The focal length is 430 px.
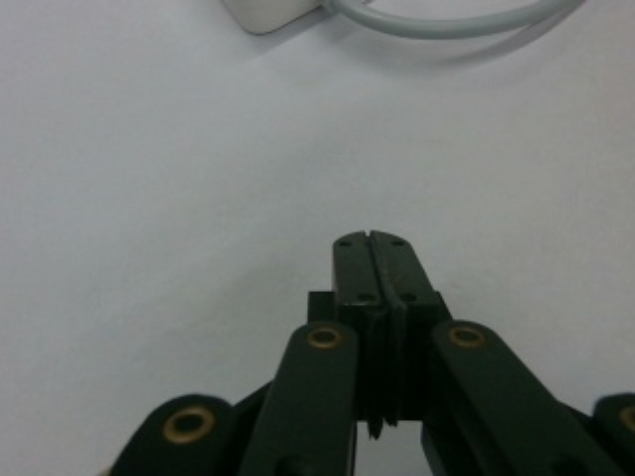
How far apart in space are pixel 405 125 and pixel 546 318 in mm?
87

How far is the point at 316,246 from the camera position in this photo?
155 millimetres

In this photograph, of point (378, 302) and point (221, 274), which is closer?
point (378, 302)

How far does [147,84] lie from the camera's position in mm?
196

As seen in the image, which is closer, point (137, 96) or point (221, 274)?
point (221, 274)

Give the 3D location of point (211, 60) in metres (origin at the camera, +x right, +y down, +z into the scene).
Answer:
(-0.048, -0.080, 0.196)

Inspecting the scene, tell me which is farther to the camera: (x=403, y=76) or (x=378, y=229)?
(x=403, y=76)

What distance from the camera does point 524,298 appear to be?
0.14m

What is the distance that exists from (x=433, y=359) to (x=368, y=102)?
130 millimetres

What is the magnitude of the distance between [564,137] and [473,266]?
0.06 meters

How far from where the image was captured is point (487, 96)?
17.0 cm

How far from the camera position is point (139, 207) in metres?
0.17

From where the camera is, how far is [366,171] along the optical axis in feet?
0.54

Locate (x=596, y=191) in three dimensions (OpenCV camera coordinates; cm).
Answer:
(9.9, -1.7, 14.8)

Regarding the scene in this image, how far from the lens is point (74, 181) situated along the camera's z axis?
7.11 inches

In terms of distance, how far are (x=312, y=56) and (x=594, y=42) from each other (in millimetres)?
118

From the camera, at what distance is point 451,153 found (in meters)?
0.16
